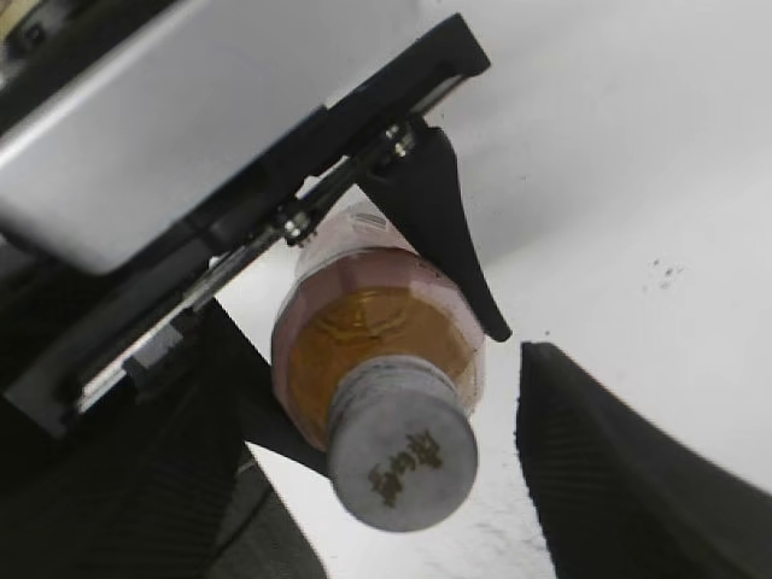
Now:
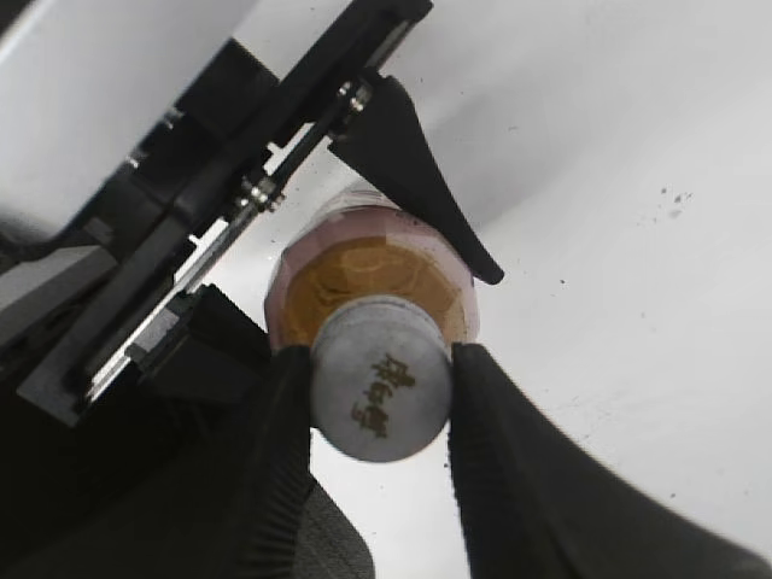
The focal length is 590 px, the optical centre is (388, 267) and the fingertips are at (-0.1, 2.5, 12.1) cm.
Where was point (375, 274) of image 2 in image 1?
[395, 325]
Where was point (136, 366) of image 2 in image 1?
[132, 381]
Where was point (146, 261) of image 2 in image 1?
[163, 278]
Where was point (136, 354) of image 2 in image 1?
[134, 369]
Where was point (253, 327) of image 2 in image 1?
[254, 353]
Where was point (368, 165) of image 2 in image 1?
[400, 213]
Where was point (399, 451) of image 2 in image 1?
[399, 524]
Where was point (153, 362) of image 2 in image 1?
[151, 381]
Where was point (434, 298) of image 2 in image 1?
[451, 357]
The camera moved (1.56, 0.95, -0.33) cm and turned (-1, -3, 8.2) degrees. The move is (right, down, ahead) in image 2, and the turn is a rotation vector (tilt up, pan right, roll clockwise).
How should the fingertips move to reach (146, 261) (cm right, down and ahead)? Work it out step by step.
Same point in image 1: (163, 278)
Lens distortion: small
With the camera's turn undone = (163, 278) rotated by (1, 3, -8.2) degrees = (201, 297)
Shift in x = 201 − 146 = 55 px
Pixels from centre = 201 − 388 = -187 px
Depth = (focal length × move right − pixels from centre × move ahead) / shift = (590 × 1.56 − (-187) × (-0.33)) / 55 = (920.4 − 61.71) / 55 = 858.69 / 55 = 15.6 cm
Right of the camera = (x − centre x) × depth / focal length = (146 − 388) × 15.6 / 590 = -6.4 cm
Down from the camera = (y − centre y) × depth / focal length = (261 − 267) × 15.6 / 590 = -0.2 cm
From the fingertips = (right, down, depth) − fingertips = (-6.4, -0.2, 15.6) − (-0.1, 2.5, 12.1) = (-6.3, -2.7, 3.5) cm
Between the fingers? no
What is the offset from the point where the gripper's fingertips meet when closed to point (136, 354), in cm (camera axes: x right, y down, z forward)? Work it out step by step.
Same point in image 1: (134, 369)
Lens distortion: small
With the camera's turn undone = (134, 369) rotated by (1, 3, -8.2) degrees = (186, 389)
Shift in x = 186 − 136 = 50 px
Pixels from centre = 186 − 388 = -202 px
Depth = (focal length × move right − pixels from centre × move ahead) / shift = (590 × 1.56 − (-202) × (-0.33)) / 50 = (920.4 − 66.66) / 50 = 853.74 / 50 = 17.1 cm
Right of the camera = (x − centre x) × depth / focal length = (136 − 388) × 17.1 / 590 = -7.3 cm
Down from the camera = (y − centre y) × depth / focal length = (354 − 267) × 17.1 / 590 = 2.5 cm
From the fingertips = (right, down, depth) − fingertips = (-7.3, 2.5, 17.1) − (-0.1, 2.5, 12.1) = (-7.2, 0.0, 5.0) cm
Between the fingers? no
